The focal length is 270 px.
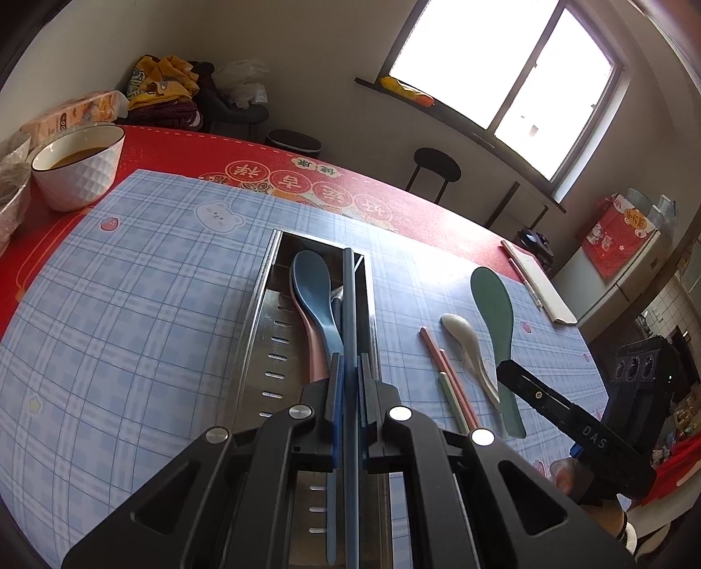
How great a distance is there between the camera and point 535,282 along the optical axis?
53.9 cm

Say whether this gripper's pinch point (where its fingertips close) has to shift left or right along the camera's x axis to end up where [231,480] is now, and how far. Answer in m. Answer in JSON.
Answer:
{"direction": "left", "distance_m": 0.034}

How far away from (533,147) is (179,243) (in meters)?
1.878

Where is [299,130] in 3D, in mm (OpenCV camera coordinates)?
(-219, -722, 1047)

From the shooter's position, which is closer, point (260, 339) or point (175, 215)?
point (260, 339)

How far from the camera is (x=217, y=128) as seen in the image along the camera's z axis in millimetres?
827

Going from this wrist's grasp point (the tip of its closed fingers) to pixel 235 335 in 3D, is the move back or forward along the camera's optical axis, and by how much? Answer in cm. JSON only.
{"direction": "forward", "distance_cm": 6.7}

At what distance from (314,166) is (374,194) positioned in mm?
129

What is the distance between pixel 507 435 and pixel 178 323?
33.5cm

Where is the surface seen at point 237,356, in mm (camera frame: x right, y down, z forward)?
(-66, 38, 147)

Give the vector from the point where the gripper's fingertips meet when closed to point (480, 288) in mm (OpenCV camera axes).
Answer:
(99, -37, 55)

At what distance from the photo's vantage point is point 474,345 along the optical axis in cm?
27.6

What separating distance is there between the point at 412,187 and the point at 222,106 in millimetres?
945

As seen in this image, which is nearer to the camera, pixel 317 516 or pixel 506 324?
pixel 317 516

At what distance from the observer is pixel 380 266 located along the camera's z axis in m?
0.333

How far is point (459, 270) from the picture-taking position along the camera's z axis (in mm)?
415

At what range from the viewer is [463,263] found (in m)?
0.440

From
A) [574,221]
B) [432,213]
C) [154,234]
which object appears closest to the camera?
[154,234]

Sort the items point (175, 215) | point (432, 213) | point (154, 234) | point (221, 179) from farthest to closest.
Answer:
1. point (432, 213)
2. point (221, 179)
3. point (175, 215)
4. point (154, 234)

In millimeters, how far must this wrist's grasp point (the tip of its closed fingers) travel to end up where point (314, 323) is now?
84

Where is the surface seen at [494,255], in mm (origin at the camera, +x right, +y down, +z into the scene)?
(327, -80, 539)

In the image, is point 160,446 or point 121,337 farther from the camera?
point 121,337

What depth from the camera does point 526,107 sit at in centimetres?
103.7

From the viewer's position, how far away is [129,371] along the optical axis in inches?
5.46

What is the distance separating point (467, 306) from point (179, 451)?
0.367 metres

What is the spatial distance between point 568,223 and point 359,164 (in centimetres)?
156.8

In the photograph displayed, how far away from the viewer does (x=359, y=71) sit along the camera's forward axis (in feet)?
2.858
